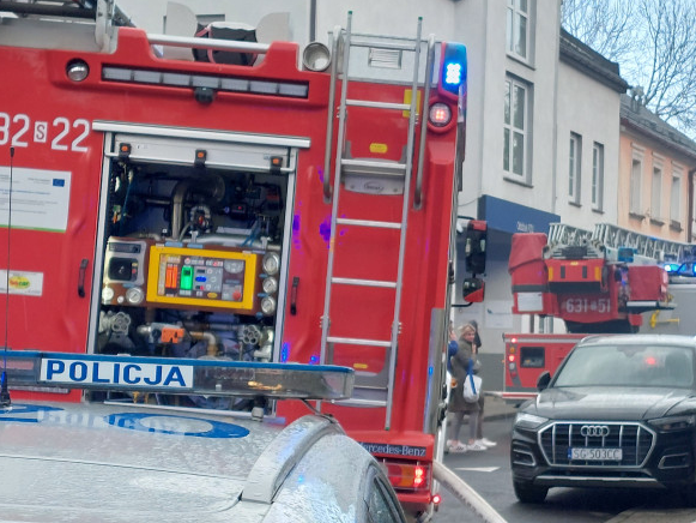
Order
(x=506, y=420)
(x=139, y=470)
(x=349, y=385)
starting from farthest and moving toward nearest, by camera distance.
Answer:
1. (x=506, y=420)
2. (x=349, y=385)
3. (x=139, y=470)

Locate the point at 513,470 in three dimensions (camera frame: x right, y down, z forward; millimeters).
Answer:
(1576, 1994, 13677)

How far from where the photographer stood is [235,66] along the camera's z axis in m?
8.50

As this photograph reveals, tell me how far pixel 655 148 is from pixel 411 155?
129 ft

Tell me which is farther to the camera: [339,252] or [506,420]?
[506,420]

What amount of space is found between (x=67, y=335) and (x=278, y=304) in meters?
1.22

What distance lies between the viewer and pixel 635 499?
48.7 feet

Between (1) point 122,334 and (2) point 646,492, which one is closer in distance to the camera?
(1) point 122,334

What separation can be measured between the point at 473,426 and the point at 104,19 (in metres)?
12.9

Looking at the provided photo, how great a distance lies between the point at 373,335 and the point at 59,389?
477cm

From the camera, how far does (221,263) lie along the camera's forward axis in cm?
859

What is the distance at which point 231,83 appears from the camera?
8452 millimetres

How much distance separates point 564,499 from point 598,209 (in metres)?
25.7

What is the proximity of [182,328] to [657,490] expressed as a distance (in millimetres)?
7242

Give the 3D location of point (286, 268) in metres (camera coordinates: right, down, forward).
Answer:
(-0.35, 0.04, 8.43)

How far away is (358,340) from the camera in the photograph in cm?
823

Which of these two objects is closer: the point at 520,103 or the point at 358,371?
the point at 358,371

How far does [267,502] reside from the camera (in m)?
2.22

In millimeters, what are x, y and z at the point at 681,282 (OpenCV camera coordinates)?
(6416, 395, 27603)

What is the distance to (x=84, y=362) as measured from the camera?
11.5ft

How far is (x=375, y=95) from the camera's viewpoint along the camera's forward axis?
8351 millimetres

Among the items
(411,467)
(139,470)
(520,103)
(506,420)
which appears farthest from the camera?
(520,103)

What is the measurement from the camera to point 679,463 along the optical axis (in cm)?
1324
